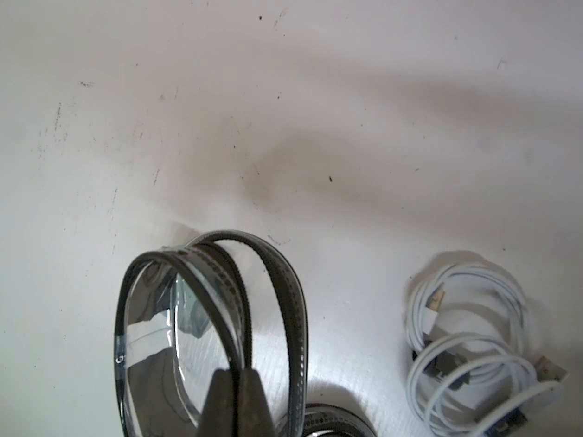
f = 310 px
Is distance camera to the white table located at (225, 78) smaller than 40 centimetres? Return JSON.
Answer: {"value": true}
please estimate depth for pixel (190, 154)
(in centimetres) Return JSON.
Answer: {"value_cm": 21.0}
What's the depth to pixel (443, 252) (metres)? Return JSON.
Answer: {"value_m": 0.207}
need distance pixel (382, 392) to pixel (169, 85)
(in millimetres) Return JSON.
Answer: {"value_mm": 239}
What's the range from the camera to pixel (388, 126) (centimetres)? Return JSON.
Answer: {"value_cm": 20.5}
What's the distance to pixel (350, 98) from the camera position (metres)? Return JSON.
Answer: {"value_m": 0.205}
